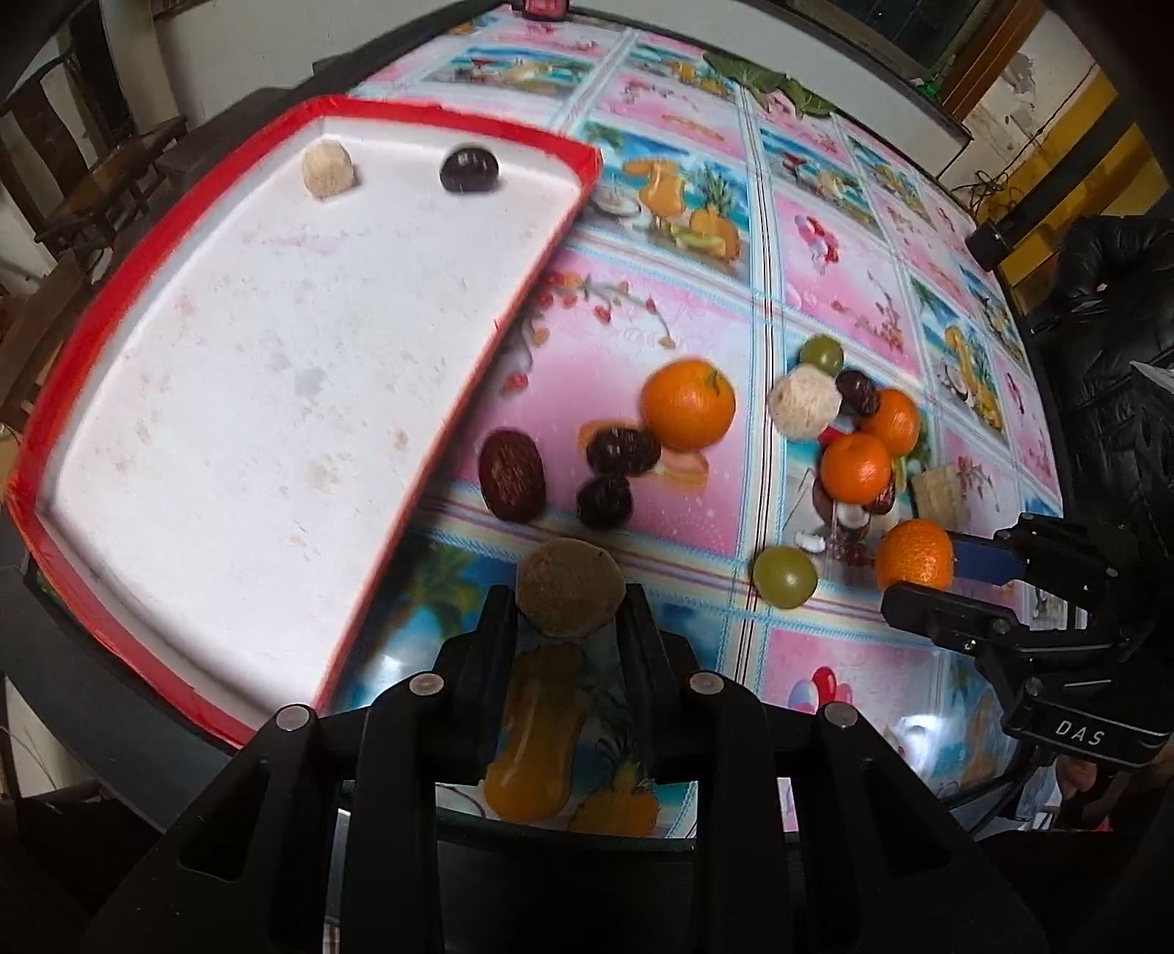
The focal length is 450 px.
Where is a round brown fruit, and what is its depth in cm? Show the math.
Position in the image: (571, 596)
Endpoints: (526, 618), (611, 556)
Span in pixels = sqrt((611 - 526)^2 + (618 - 556)^2) = 105 px
Physical span: about 2.6 cm
Depth = focal length * physical span / span in pixels = 450 * 2.6 / 105 = 11.1 cm
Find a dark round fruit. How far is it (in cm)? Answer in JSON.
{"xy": [469, 169], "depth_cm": 18.3}
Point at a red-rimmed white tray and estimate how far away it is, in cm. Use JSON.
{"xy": [219, 410], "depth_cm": 14.4}
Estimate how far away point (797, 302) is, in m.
0.224
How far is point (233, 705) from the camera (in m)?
0.110
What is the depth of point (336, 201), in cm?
18.5
